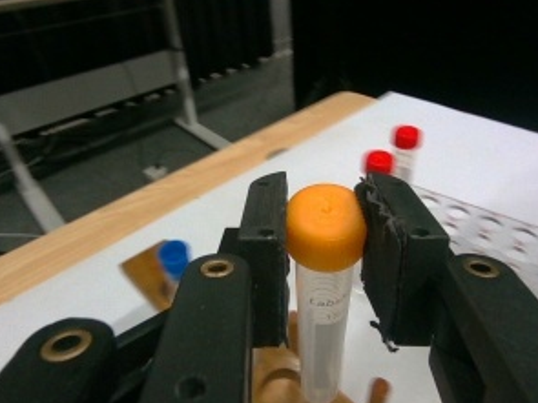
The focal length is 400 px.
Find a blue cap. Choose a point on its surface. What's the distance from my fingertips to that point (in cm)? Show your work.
Where the fingertips would meet: at (321, 220), depth ≈ 11.4 cm
Blue cap: at (174, 250), depth ≈ 21.2 cm
Forward = object depth - fingertip depth = 21.2 - 11.4 = 9.8 cm
Right of the fingertips ≈ -7.1 cm
Down from the fingertips ≈ 2.3 cm
Distance = sqrt(forward^2 + right^2 + down^2) = sqrt(9.8^2 + (-7.1)^2 + 2.3^2) = 12.3 cm
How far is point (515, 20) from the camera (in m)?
0.942
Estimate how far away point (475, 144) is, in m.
0.523
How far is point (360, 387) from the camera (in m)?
0.270
